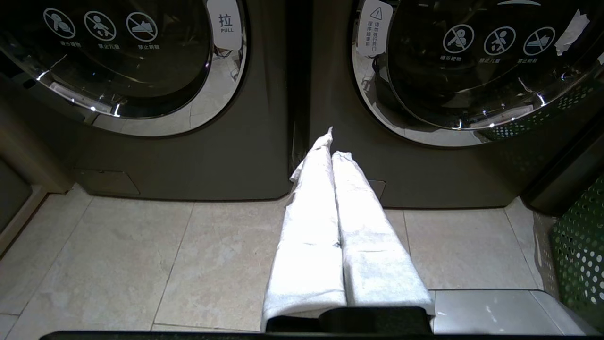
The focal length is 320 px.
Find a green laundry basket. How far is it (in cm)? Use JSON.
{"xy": [577, 233], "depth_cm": 81.9}
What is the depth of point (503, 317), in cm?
55.7
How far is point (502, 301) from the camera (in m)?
0.57
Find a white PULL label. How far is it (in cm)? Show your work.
Position in the image: (376, 13)
Opposite edges: (358, 25), (388, 31)
Size in the image = sqrt((388 - 358)^2 + (31 - 25)^2) = 31 px
Real size: about 5.5 cm
Distance from the camera = focal length * real size / size in the image = 320 * 5.5 / 31 = 56.8 cm
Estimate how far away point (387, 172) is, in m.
0.86
